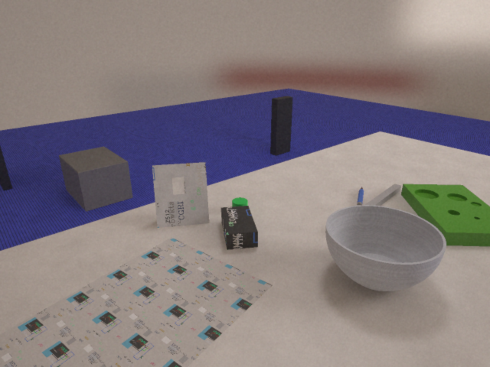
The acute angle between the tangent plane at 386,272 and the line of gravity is 8°.
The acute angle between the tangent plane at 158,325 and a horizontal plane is 0°.
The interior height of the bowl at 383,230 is 2.6 in.
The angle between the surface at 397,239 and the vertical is 32°.
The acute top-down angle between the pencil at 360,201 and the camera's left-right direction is 70°.
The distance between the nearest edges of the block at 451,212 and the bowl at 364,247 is 3.4 in.
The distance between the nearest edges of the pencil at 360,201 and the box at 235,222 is 8.8 in.
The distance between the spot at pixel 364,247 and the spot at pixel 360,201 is 7.0 in.
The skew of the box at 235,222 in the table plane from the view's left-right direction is 81°.
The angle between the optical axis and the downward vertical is 66°.
